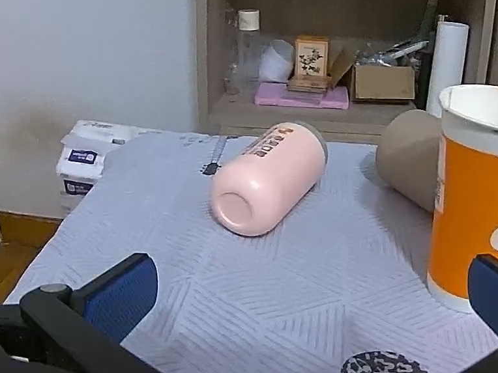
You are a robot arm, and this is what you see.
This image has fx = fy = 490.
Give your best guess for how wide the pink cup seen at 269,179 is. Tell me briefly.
Best guess: 6.1 cm.
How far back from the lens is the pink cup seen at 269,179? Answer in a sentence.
It's roughly 35.4 cm from the lens.
